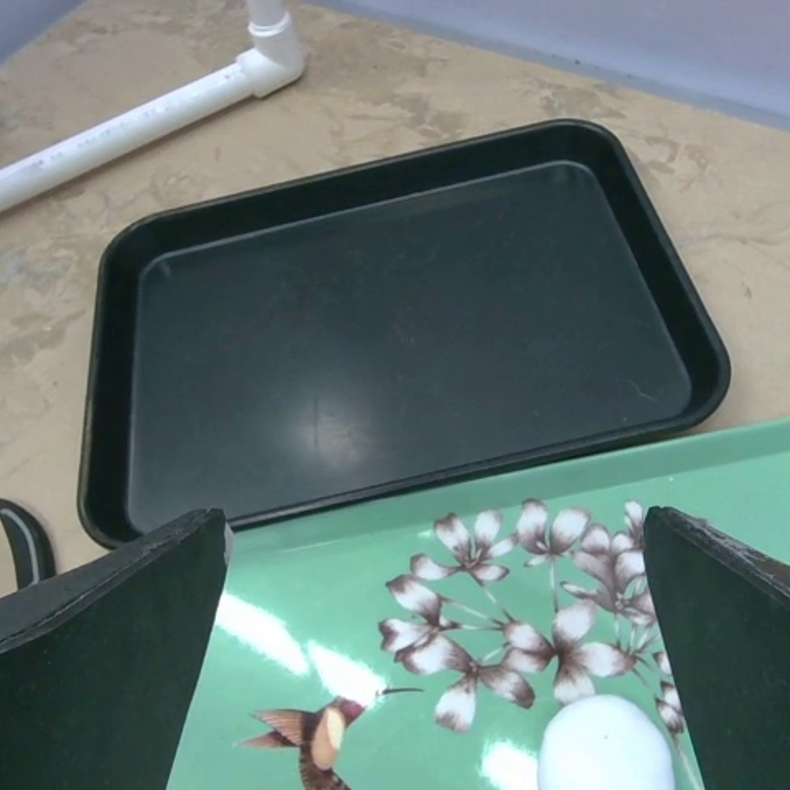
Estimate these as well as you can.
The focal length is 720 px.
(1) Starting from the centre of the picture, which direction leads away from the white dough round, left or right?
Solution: left
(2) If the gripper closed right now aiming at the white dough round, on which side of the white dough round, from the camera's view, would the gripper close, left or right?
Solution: left
